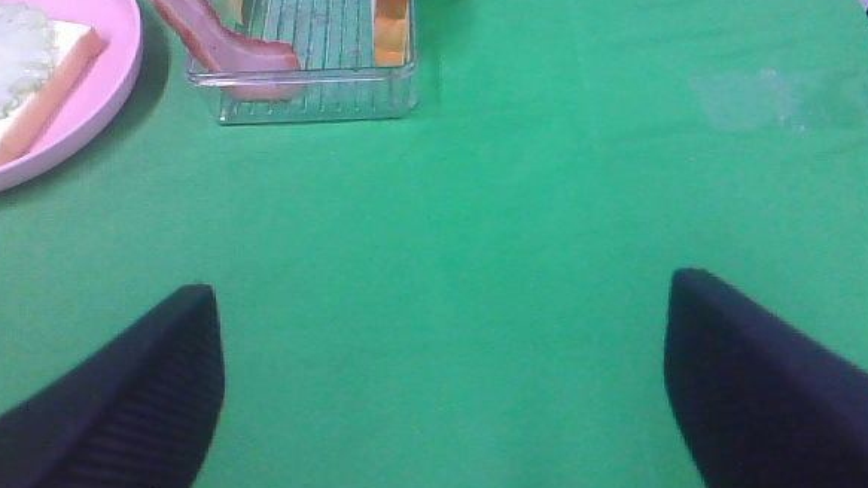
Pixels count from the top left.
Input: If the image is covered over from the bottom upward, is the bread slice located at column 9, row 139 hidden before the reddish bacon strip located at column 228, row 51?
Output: yes
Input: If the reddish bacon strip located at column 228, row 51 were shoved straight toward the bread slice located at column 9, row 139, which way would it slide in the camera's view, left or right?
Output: left
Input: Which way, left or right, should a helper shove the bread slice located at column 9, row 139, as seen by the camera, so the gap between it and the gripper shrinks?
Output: right
